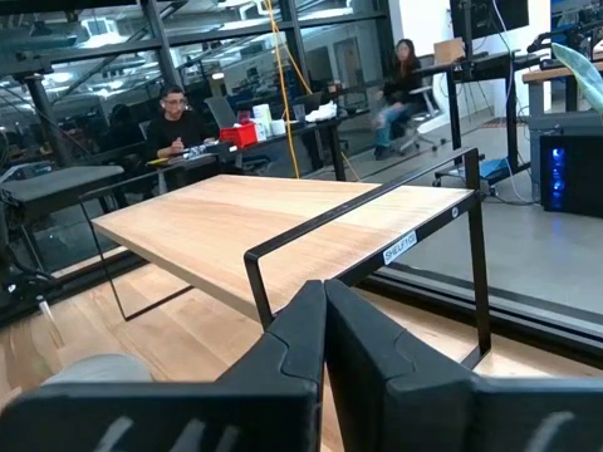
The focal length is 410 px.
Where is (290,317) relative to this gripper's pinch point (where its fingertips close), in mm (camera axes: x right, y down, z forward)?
(-9, -1, -28)

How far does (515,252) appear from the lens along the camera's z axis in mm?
2313

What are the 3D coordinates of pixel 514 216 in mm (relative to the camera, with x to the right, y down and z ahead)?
(1427, -64, 2768)

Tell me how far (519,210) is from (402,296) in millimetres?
2782

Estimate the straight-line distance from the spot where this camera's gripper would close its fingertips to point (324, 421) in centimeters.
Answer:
25.2

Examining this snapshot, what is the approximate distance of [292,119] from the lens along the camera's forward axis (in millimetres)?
3087

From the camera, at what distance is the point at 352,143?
488.4 centimetres

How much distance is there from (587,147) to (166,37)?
141.20 inches

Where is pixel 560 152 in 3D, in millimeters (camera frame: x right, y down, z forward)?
(1645, -468, 2619)

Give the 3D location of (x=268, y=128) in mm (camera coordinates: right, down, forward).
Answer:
(-234, -676, 2816)

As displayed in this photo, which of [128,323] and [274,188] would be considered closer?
[274,188]

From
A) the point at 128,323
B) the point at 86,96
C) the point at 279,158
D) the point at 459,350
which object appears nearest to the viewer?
the point at 459,350

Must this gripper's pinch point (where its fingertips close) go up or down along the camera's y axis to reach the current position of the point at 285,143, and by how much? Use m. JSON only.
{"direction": "up", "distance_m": 0.670}

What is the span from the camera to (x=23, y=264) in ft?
2.130

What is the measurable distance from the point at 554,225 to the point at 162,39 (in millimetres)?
3641

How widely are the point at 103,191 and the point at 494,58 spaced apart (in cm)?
280.1

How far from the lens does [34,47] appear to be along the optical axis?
10.888ft

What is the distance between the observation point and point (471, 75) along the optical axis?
2.920 meters

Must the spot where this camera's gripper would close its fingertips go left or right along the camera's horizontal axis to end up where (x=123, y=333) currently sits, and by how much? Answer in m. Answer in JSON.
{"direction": "left", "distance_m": 0.239}

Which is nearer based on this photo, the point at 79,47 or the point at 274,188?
the point at 274,188

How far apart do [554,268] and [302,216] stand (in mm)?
2178

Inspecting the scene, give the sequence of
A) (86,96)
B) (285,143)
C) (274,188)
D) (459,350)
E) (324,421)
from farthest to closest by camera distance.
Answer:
(86,96), (285,143), (274,188), (459,350), (324,421)

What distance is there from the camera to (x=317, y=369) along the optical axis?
61mm

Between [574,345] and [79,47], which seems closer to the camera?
[574,345]

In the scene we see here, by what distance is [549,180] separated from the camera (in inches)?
107.20

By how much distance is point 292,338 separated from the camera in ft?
0.234

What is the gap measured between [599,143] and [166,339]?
279.1cm
